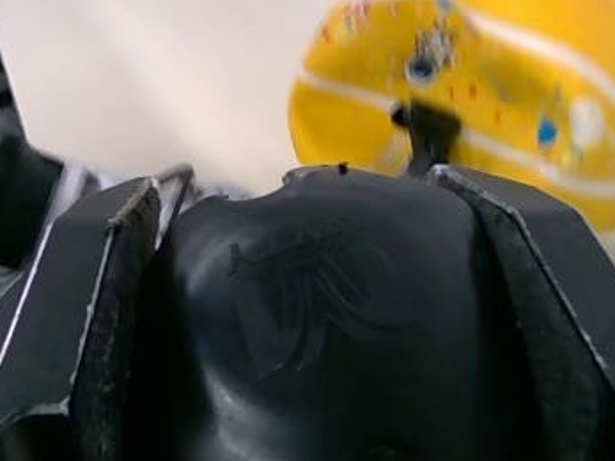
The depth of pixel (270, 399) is 6.7 centimeters.
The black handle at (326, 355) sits 6.8 centimeters from the camera.
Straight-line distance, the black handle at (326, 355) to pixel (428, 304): 1.2 centimeters.
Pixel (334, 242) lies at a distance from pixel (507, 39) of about 25.1 centimeters.
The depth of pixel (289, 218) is 7.8 centimeters.
